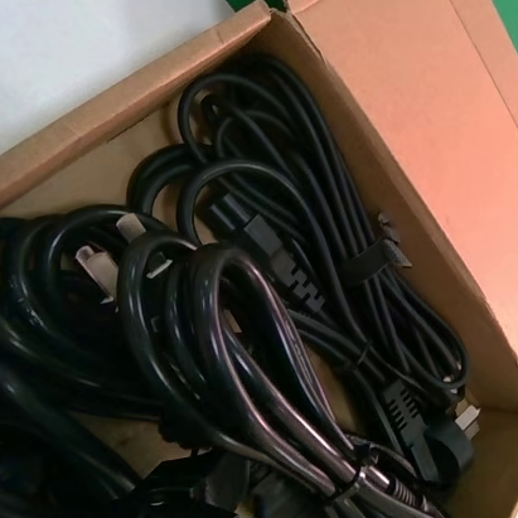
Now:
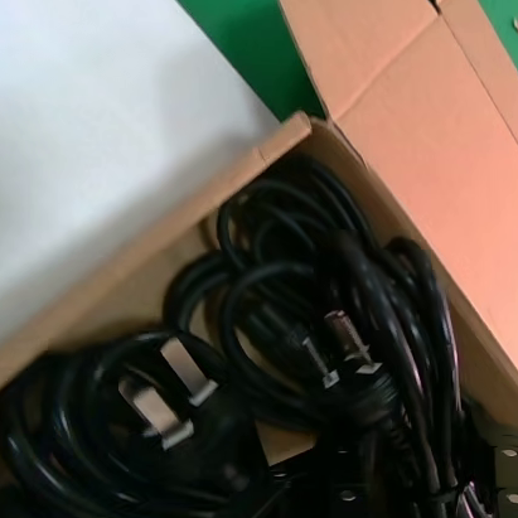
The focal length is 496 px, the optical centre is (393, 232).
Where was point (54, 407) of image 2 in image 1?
[15, 267]
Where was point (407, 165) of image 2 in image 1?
[370, 71]
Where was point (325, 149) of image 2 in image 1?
[284, 41]
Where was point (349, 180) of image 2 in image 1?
[310, 78]
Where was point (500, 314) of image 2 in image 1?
[459, 224]
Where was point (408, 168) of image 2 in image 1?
[371, 73]
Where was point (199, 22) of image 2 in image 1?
out of view
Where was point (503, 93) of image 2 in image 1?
[477, 23]
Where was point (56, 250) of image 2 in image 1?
[16, 129]
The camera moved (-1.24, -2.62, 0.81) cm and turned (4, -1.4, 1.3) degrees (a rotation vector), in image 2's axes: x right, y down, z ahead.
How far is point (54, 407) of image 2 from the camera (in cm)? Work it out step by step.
In image 1: (15, 267)
Lens distortion: too large to triangulate
Depth by eye ≈ 13.7 cm
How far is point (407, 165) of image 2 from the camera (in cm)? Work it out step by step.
In image 1: (370, 71)
Lens distortion: small
With the camera's turn undone = (370, 71) rotated by (-4, 1.4, -1.3) degrees = (379, 109)
Disparity in y = 109 - 165 = -56 px
Pixels from centre = 109 - 232 = -123 px
Depth = (focal length × move down - pixels from centre × move ahead) / disparity = (496 × (-2.62) - (-123) × 0.81) / (-56) = (-1299.52 - (-99.63)) / (-56) = -1199.89 / (-56) = 21.4 cm
